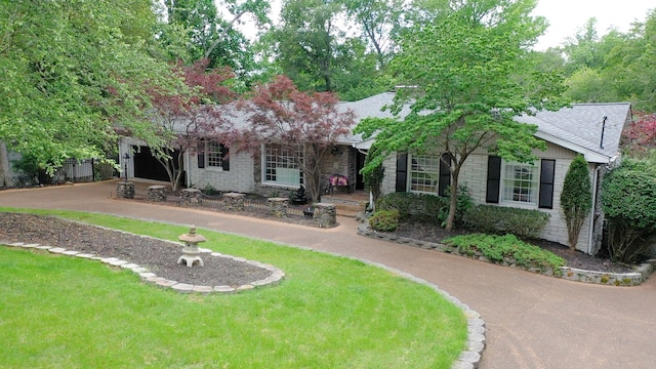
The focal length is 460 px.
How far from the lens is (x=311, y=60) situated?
31547 millimetres

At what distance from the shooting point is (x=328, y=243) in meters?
11.2

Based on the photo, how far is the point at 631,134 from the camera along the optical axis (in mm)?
14234

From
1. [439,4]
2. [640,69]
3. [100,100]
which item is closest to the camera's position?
[100,100]

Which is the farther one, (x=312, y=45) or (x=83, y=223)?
(x=312, y=45)

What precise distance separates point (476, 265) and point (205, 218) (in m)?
7.77

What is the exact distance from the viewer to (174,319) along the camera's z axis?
5.48 m

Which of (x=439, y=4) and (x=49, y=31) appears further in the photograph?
(x=439, y=4)

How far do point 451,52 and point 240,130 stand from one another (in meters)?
8.07

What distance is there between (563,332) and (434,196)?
691cm

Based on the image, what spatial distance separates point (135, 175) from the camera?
22.5 m

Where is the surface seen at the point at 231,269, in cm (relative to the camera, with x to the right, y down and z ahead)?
(-160, 140, 769)

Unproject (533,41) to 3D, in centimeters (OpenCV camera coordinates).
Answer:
(1449, -1008, 3278)

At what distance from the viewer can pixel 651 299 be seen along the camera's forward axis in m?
8.44

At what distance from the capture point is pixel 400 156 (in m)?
13.8

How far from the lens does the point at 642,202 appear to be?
980cm

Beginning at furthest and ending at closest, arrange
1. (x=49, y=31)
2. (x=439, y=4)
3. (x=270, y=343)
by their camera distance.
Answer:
(x=439, y=4) → (x=49, y=31) → (x=270, y=343)

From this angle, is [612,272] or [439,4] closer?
[612,272]

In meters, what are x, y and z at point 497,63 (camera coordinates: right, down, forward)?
(3.86, -2.76, 10.57)

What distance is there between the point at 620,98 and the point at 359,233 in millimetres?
21080

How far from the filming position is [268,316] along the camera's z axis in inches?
228

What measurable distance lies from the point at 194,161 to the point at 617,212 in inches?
604

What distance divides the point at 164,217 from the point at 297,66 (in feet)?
66.1
